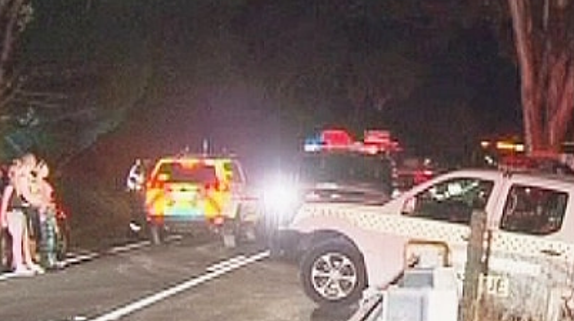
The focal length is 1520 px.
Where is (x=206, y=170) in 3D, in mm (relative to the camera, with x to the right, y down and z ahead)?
(-1503, 186, 28272)

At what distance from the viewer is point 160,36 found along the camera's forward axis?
134 ft

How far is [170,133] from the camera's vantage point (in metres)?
47.4

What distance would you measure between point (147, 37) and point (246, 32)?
17.7 meters

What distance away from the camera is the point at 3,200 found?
71.1 ft

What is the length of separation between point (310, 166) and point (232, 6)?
2100cm

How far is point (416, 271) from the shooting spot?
9.99m

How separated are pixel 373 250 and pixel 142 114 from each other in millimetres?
28118

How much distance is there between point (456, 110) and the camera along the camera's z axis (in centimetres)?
6953

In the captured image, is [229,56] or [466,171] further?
[229,56]

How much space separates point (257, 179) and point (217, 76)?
14.4m

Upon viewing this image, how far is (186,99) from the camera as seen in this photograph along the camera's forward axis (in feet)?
154

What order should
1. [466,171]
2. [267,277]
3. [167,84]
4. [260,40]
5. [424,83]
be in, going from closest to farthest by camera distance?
[466,171]
[267,277]
[167,84]
[260,40]
[424,83]

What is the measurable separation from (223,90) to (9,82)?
15722 millimetres

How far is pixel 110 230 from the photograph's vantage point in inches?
1351

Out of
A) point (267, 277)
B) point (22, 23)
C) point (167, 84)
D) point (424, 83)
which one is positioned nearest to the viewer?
point (267, 277)

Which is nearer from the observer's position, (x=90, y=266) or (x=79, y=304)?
(x=79, y=304)

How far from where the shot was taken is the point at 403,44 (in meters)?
60.6

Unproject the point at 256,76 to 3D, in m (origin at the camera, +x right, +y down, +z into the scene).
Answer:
(-1.13, -3.10, 55.89)

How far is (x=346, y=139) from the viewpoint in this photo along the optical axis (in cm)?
3157

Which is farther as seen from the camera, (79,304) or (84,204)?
(84,204)

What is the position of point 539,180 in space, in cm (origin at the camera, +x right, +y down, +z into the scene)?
(264, 21, 1588)

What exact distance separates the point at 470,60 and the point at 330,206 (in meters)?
52.9
